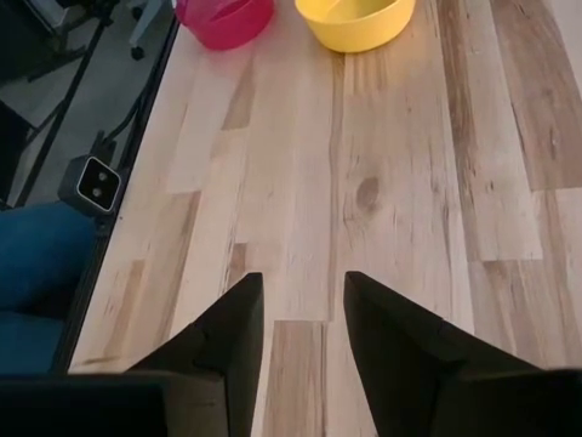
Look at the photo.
Distance from camera: which is greater, the point at x=232, y=374 or the point at x=16, y=175? Format: JSON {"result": "point at x=16, y=175"}
Could you estimate how far the point at x=408, y=194 is from the camera? Give it in centimeters. Format: JSON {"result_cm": 30.7}
How do the point at x=146, y=151 and the point at x=307, y=209 compare, which is closer to the camera? Format: JSON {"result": "point at x=307, y=209"}
